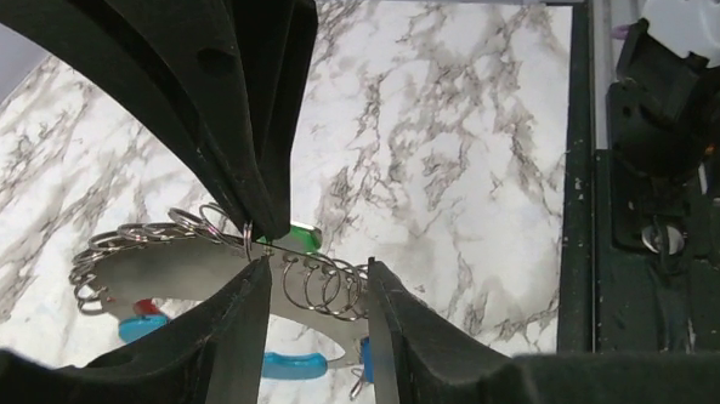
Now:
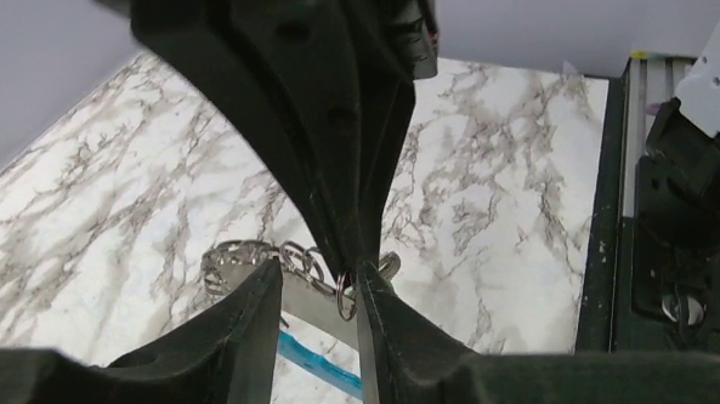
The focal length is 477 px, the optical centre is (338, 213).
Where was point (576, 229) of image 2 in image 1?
[550, 169]
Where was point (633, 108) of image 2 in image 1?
[598, 33]
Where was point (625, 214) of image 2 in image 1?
[599, 146]
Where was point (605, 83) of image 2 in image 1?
[568, 9]
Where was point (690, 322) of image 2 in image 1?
[671, 251]
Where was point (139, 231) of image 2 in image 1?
[95, 224]
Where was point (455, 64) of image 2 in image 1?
[411, 6]
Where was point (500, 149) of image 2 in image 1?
[466, 92]
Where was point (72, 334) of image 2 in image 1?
[37, 342]
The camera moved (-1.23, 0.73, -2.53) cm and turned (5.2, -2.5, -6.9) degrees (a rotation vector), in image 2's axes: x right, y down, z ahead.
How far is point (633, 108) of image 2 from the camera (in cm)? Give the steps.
In image 1: (598, 33)
Lens distortion: small
Corrected for the turn = (598, 33) rotated by (-5.2, 2.5, 6.9) degrees = (636, 110)
Shift in x = 636 - 633 = 3 px, too small to triangulate
Estimated depth: about 57.2 cm
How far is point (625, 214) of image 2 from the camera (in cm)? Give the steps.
In image 1: (599, 146)
Lens distortion: small
Corrected for the turn = (599, 146) rotated by (-5.2, 2.5, 6.9) degrees = (629, 222)
Shift in y = 222 - 214 = 8 px, too small to triangulate
Estimated depth: about 47.2 cm
